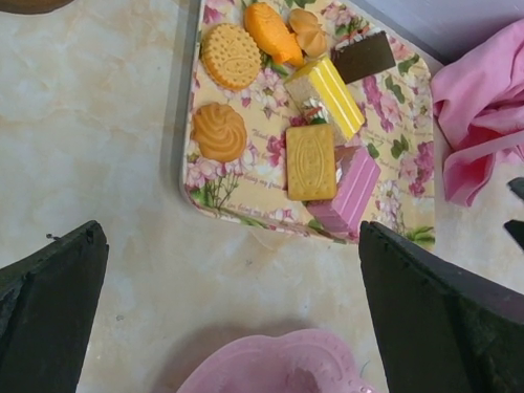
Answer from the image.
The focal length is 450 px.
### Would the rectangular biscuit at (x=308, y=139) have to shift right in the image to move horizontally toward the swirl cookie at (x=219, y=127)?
no

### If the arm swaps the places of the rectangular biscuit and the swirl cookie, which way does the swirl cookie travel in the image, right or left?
right

